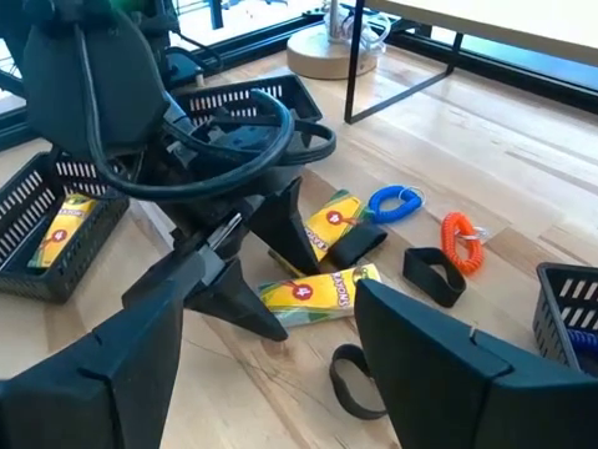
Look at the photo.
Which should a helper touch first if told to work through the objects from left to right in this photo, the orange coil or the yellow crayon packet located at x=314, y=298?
The yellow crayon packet

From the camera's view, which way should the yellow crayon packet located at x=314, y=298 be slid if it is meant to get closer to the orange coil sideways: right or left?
Right

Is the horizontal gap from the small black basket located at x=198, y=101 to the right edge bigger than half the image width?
Yes

